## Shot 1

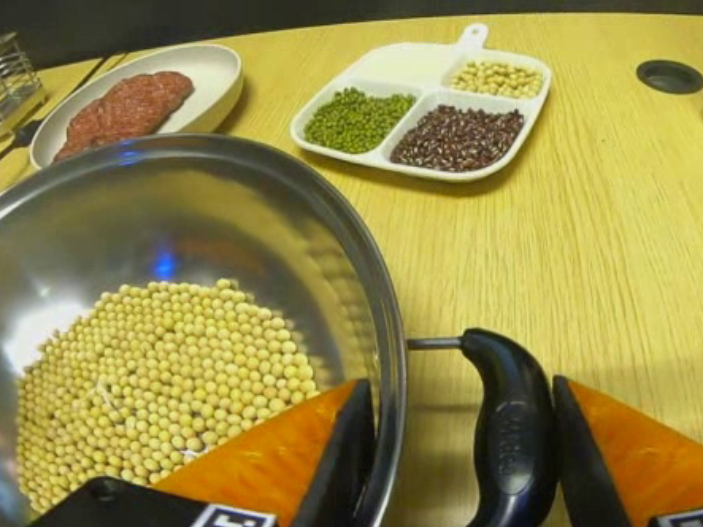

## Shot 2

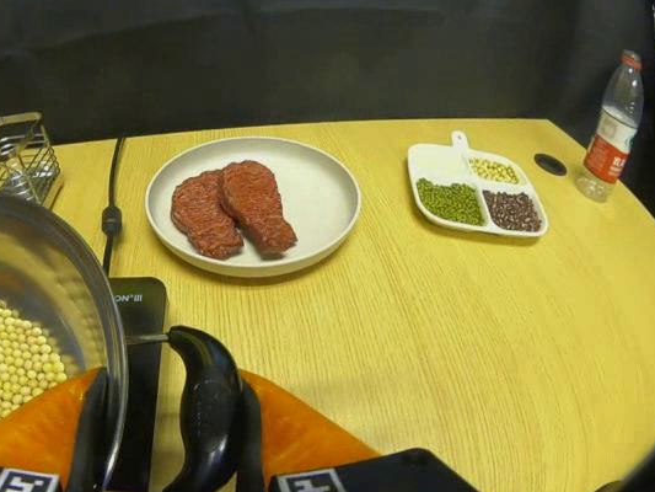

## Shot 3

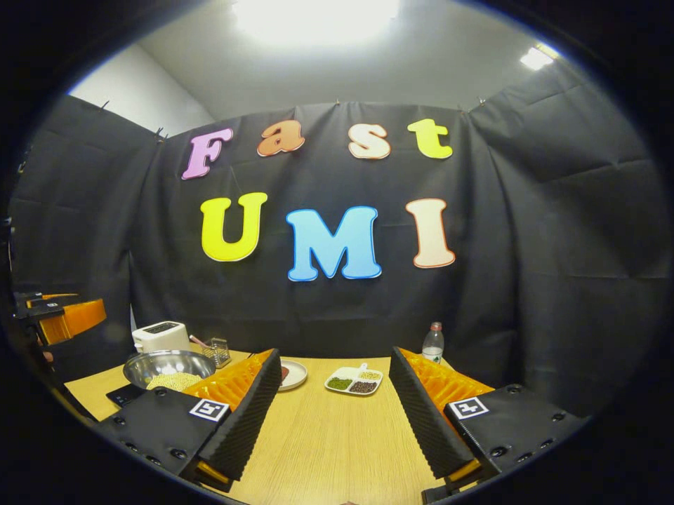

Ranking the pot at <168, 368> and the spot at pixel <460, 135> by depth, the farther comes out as the spot at pixel <460, 135>.
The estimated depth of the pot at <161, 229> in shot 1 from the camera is 25.6cm.
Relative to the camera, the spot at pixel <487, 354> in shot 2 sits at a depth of 29.8cm.
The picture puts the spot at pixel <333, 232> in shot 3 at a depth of 86.0cm.
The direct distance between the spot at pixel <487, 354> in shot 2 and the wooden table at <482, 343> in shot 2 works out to 1.2cm.
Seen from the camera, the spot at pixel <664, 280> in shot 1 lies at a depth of 21.4cm.
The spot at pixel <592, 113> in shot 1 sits 31.5cm from the camera.
